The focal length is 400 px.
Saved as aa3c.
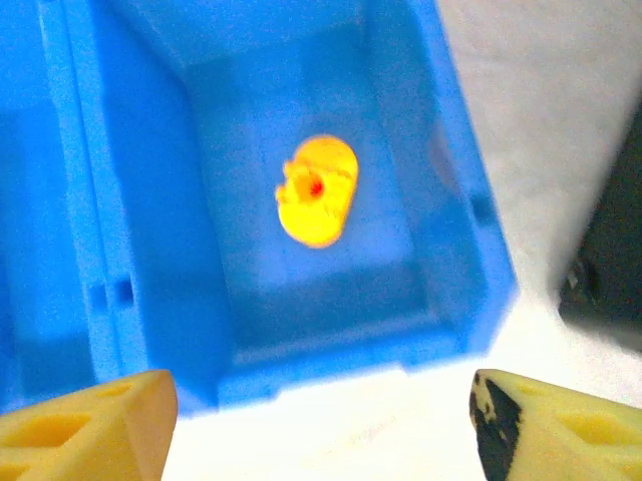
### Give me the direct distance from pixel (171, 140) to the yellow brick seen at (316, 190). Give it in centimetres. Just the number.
9.0

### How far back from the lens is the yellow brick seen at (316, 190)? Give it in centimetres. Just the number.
23.1

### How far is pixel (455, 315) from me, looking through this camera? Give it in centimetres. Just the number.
19.5

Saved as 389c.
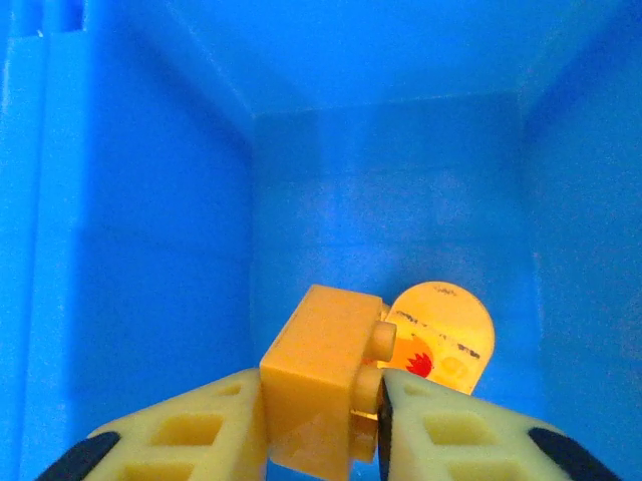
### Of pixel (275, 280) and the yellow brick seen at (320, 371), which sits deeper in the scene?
pixel (275, 280)

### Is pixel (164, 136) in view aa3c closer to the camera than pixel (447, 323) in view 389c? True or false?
false

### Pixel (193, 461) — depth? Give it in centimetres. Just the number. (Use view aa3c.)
25.5

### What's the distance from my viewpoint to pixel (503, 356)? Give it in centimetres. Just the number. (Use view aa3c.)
24.7

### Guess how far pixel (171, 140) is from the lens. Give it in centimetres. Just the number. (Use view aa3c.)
23.0

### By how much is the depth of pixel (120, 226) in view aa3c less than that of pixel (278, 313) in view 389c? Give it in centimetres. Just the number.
2.8

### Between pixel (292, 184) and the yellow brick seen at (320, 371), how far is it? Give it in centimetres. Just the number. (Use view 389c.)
12.6

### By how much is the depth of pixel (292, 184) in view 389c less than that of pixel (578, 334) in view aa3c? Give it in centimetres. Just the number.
5.5

